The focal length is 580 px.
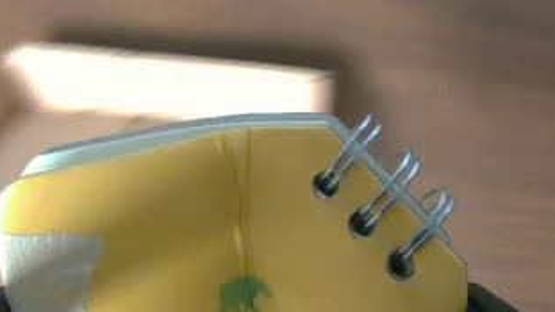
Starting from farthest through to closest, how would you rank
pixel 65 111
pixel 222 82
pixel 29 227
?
1. pixel 65 111
2. pixel 222 82
3. pixel 29 227

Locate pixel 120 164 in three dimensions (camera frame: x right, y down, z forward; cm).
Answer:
(-2.3, 0.1, 8.3)

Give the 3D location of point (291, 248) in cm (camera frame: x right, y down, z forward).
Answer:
(0.2, 1.4, 8.8)

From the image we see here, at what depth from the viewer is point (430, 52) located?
336mm

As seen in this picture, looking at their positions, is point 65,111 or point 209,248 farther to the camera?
point 65,111

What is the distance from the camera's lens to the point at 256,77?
316 millimetres

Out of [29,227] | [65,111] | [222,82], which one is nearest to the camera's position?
[29,227]

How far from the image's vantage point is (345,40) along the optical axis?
1.134 ft

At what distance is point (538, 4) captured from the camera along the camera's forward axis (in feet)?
1.079

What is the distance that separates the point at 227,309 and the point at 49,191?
0.031 meters

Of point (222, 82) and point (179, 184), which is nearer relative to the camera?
point (179, 184)

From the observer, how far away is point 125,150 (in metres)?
0.085

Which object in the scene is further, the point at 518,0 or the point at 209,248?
the point at 518,0

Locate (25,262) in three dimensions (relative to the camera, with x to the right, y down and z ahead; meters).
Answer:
(-0.035, 0.015, 0.080)

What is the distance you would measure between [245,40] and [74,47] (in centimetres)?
11.7

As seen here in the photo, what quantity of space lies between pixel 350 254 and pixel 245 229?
0.016 meters

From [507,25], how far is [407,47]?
2.22 inches

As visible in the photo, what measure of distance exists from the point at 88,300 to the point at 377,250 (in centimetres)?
4.3

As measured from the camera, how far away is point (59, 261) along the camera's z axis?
0.265ft

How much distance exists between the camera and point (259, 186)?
8.8cm

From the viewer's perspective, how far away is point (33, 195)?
80mm

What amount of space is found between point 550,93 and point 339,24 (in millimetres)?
123

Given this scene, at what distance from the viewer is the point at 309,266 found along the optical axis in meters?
0.089
